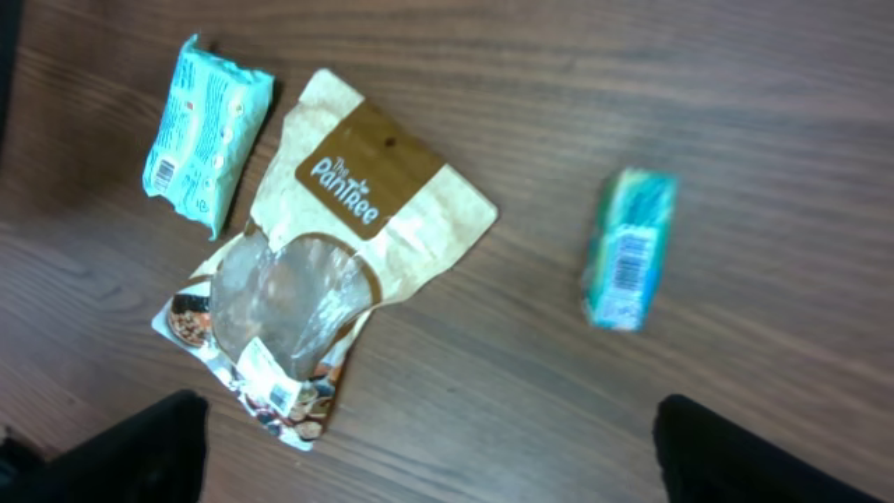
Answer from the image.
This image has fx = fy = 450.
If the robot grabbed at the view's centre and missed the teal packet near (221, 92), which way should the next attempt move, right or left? Left
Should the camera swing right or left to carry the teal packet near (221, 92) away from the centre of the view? Right
